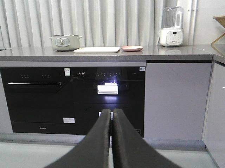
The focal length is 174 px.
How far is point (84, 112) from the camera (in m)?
1.493
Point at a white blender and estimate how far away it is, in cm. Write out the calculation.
Position in the image: (172, 27)
Edge pixels: (161, 26), (183, 27)
Span in the image = √((183 − 161)² + (27 − 26)²) = 22 px
Physical span ≈ 21.9 cm
Depth = focal length × physical span / span in the image = 174 × 21.9 / 22 = 173.2 cm
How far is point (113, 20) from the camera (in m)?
1.834
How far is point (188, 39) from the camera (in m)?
1.813
